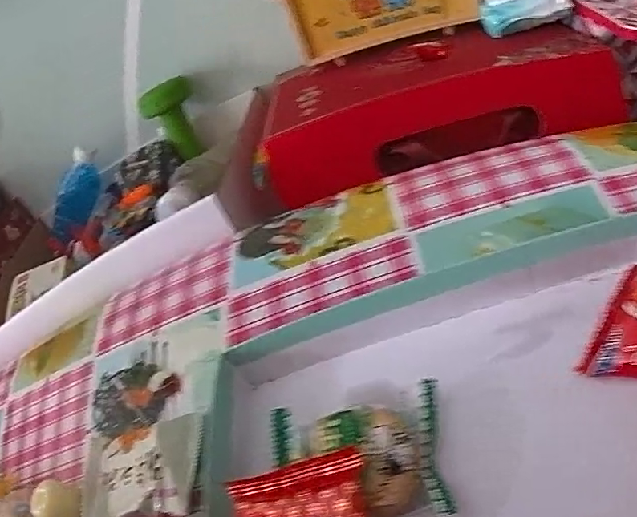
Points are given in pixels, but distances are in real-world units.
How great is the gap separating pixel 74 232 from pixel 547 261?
24.92 inches

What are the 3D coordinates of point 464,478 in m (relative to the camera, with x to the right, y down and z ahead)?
(0.057, 0.087, 0.176)

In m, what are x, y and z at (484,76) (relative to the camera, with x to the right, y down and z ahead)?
(0.133, -0.168, 0.403)

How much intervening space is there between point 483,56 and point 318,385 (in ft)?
1.165

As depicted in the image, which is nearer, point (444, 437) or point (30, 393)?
point (444, 437)

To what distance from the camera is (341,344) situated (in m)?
0.254

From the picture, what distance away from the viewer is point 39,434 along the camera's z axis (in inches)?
13.06

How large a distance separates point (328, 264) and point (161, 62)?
18.99 inches

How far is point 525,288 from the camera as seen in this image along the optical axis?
23.2 cm

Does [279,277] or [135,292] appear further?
[135,292]

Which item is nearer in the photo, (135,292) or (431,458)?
(431,458)

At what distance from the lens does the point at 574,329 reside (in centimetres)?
20.6

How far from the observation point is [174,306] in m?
0.352

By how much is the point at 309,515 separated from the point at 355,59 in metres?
0.511

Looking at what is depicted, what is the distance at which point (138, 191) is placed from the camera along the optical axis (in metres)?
0.613

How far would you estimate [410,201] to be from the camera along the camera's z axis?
32.6 cm

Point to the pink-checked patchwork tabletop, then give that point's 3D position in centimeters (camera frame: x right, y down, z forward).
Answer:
[166, 306], at (-11.4, 3.0, 35.6)

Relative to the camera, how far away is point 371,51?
0.557 meters
